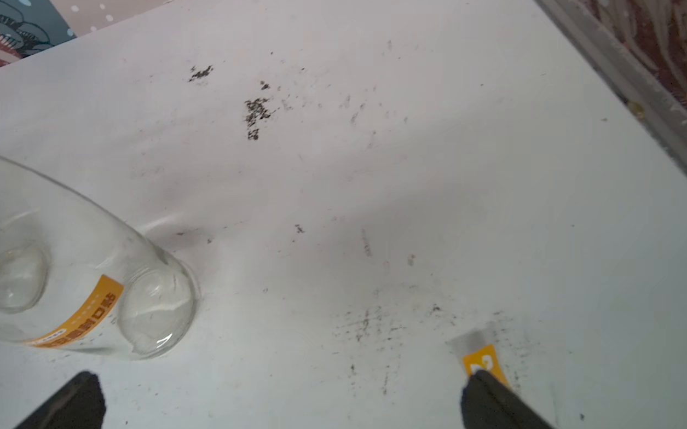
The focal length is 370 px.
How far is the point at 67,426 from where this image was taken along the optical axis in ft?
0.249

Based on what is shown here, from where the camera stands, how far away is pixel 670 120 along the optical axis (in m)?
0.357

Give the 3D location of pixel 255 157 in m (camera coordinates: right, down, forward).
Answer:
(-0.083, -0.050, 0.331)

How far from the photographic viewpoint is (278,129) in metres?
0.341

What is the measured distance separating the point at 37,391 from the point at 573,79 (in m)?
0.491

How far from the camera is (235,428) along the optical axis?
250 millimetres

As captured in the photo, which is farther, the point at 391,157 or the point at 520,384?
the point at 391,157

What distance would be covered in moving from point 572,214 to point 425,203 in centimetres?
9.7

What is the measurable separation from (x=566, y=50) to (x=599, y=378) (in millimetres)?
244

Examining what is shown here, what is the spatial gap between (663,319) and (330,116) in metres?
0.259

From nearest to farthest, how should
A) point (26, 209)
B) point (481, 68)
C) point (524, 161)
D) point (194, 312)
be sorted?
point (26, 209)
point (194, 312)
point (524, 161)
point (481, 68)

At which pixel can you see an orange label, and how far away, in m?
(82,316), 0.169 m

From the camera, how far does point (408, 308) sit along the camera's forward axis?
27.3 centimetres

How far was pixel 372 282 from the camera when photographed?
28.1cm

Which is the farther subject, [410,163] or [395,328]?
[410,163]

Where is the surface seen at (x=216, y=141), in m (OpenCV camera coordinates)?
(-0.126, -0.067, 0.342)

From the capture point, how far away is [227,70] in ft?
1.233

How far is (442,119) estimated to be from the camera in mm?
329
